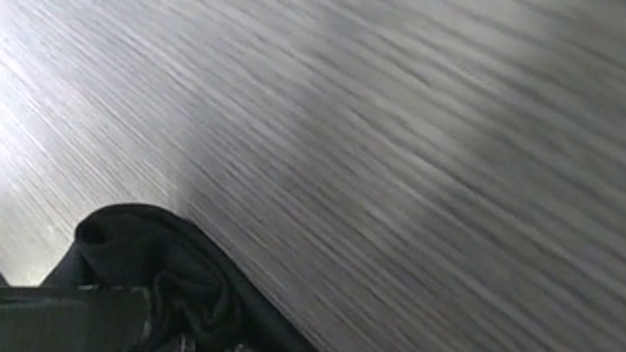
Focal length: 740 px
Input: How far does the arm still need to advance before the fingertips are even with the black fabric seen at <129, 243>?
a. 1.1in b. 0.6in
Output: b
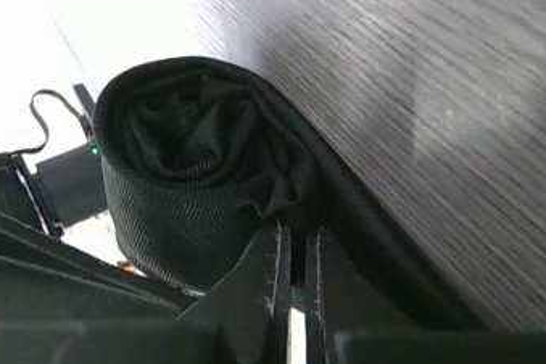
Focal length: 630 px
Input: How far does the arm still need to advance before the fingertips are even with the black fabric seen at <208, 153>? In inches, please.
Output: 0.5in
